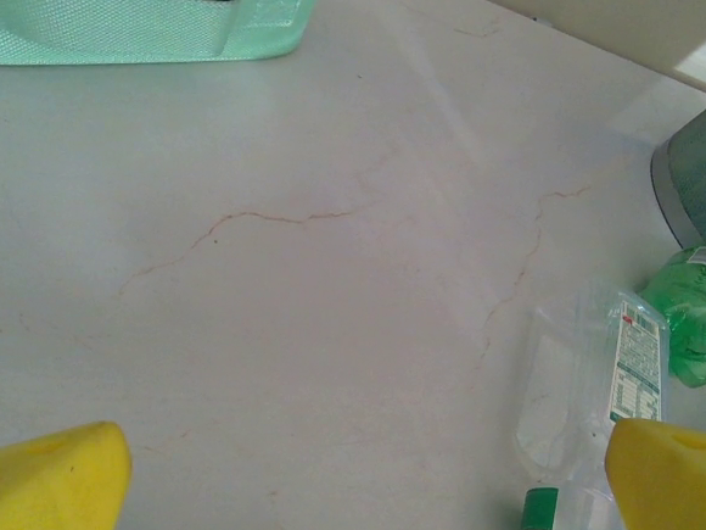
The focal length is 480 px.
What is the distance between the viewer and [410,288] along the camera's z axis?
266mm

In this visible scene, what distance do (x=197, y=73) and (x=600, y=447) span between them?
0.911 ft

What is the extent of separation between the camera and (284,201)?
257 mm

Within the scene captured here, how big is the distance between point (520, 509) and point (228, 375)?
15.6 centimetres

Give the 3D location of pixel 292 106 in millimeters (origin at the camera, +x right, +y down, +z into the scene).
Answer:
(-37, -96, 292)

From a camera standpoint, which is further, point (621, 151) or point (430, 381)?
point (621, 151)

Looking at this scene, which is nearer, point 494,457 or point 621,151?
point 494,457

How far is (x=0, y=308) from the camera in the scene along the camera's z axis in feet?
0.59

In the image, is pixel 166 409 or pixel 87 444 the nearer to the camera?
pixel 87 444

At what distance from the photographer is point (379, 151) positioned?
0.30 meters

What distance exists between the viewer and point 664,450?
0.08 m

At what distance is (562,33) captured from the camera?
0.50 metres

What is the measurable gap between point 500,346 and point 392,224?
0.09 metres

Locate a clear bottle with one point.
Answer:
(583, 414)

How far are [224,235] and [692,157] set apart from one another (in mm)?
403

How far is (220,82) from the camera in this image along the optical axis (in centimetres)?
27.7

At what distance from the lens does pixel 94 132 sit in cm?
22.9

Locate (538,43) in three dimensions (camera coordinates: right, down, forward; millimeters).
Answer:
(184, -220, 470)
